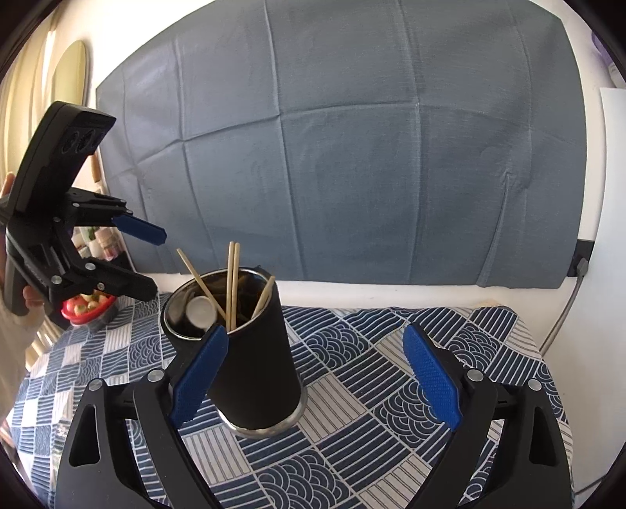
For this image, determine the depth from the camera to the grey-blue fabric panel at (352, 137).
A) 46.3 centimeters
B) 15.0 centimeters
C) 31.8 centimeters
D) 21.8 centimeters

C

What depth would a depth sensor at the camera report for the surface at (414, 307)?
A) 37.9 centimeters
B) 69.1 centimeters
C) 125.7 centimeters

A

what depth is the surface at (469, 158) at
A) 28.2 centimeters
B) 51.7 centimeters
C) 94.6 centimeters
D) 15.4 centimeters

A

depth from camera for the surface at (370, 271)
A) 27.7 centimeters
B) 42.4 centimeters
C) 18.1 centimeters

B

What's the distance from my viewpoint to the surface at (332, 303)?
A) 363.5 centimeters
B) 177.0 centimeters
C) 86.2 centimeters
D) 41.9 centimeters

D

